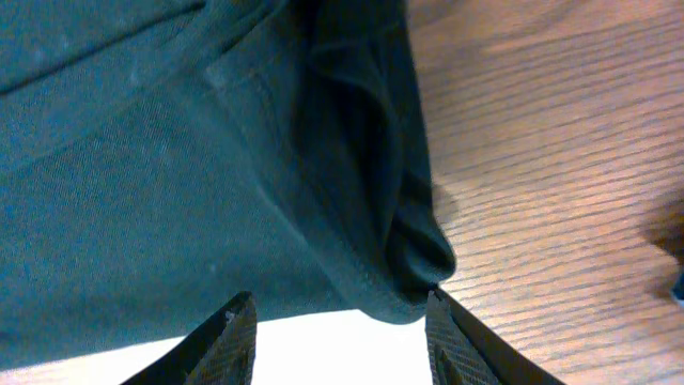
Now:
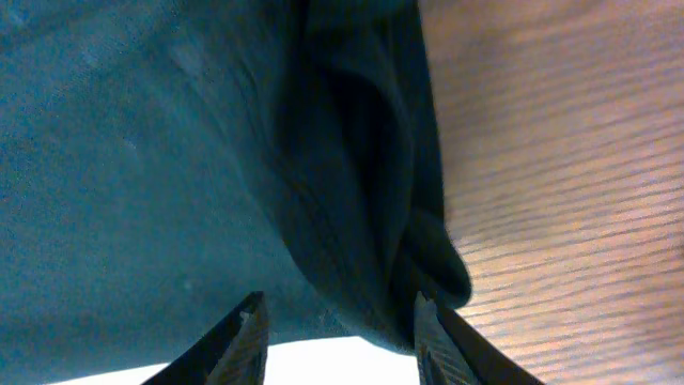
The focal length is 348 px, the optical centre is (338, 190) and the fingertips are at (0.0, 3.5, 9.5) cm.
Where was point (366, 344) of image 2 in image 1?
[366, 317]
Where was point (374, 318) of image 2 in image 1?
[375, 293]
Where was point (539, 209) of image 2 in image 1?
[514, 195]
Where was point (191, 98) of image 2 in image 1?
[216, 108]
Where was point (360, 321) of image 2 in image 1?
[362, 297]
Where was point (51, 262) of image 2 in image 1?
[98, 250]
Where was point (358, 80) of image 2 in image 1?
[356, 89]
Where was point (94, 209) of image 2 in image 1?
[132, 204]
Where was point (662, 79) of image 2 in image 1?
[617, 84]
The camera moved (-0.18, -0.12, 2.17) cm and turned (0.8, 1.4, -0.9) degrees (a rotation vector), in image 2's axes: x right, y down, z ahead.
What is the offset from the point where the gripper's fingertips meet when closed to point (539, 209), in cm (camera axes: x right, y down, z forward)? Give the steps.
In image 1: (514, 195)
Lens distortion: small
With the camera's turn undone = (514, 195) rotated by (-0.8, -1.4, 0.9) degrees = (503, 202)
Shift in x = 503 - 539 = -36 px
Pixels from centre = 503 - 338 = 165 px
Depth = (focal length * move right - pixels from centre * move ahead) / shift = (348 * (-0.18) - 165 * 2.17) / (-36) = (-62.64 - 358.05) / (-36) = -420.69 / (-36) = 11.7 cm
Right of the camera = (x - centre x) * depth / focal length = (539 - 338) * 11.7 / 348 = 6.8 cm
Down from the camera = (y - centre y) * depth / focal length = (209 - 190) * 11.7 / 348 = 0.6 cm
Offset = (right, down, depth) - fingertips = (6.8, 0.6, 11.7) - (0.0, 3.5, 9.5) = (6.8, -2.9, 2.2) cm
Between the fingers? no
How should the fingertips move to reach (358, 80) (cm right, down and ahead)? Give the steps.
In image 1: (356, 89)
Lens distortion: small
With the camera's turn undone = (356, 89) rotated by (-0.8, -1.4, 0.9) degrees = (349, 95)
Shift in y = 95 - 80 = 15 px
Pixels from centre = 95 - 190 = -95 px
Depth = (focal length * move down - pixels from centre * move ahead) / shift = (348 * (-0.12) - (-95) * 2.17) / 15 = (-41.76 - (-206.15)) / 15 = 164.39 / 15 = 11.0 cm
Right of the camera = (x - centre x) * depth / focal length = (358 - 338) * 11.0 / 348 = 0.6 cm
Down from the camera = (y - centre y) * depth / focal length = (80 - 190) * 11.0 / 348 = -3.5 cm
Offset = (right, down, depth) - fingertips = (0.6, -3.5, 11.0) - (0.0, 3.5, 9.5) = (0.6, -7.0, 1.5) cm
Between the fingers? no
